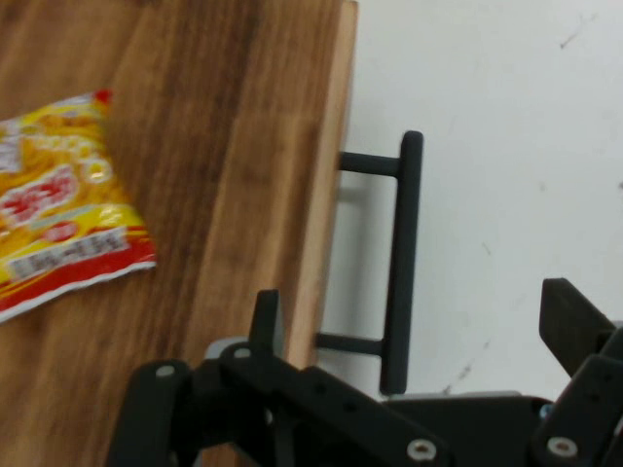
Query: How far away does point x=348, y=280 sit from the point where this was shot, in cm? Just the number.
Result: 40.9
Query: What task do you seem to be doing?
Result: I seem to be reaching for the black handle on the side of the wooden surface, perhaps to grasp it.
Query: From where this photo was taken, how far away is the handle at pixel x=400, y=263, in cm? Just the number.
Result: 35.8
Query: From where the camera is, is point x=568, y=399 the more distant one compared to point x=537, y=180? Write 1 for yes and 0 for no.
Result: 0
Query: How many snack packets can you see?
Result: One
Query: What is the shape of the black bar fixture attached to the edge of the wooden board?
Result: A straight bar on two posts
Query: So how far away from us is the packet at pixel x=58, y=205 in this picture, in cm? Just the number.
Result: 27.3
